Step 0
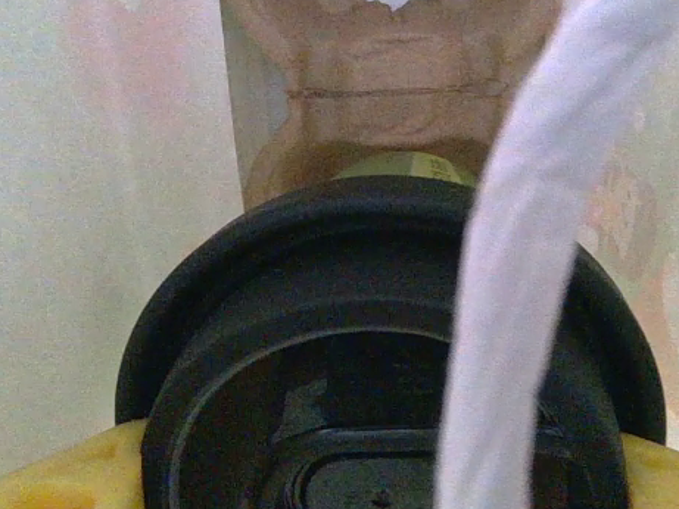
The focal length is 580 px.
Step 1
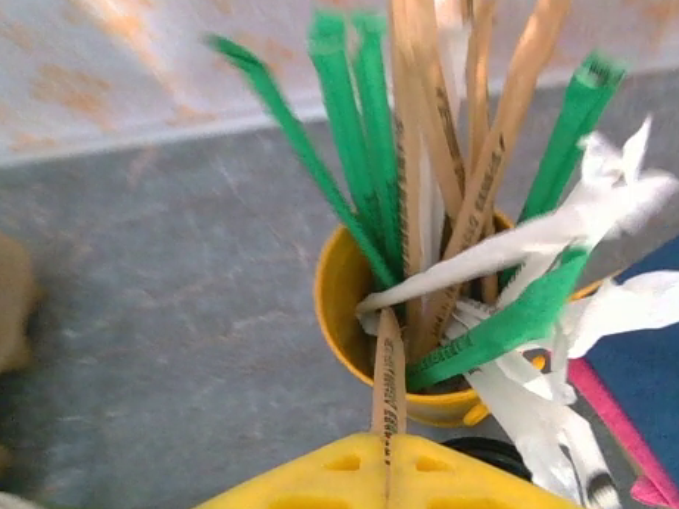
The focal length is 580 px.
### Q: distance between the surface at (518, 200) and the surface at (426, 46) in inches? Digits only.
7.7

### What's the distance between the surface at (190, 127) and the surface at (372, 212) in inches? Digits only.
10.0

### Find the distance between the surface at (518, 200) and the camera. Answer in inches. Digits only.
14.4

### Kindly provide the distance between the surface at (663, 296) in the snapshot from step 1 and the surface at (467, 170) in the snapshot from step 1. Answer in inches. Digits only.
3.9

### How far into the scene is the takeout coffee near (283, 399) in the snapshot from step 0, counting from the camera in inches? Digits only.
3.2

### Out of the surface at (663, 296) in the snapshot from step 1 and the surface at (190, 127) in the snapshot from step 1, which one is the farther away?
surface at (190, 127) in the snapshot from step 1

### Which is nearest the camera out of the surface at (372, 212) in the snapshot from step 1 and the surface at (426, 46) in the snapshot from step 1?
surface at (426, 46) in the snapshot from step 1

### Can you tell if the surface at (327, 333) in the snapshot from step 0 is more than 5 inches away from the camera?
no

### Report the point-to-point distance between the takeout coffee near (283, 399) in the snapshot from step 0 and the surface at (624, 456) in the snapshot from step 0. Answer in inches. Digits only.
1.8

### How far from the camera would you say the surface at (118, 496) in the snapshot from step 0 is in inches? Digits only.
2.9

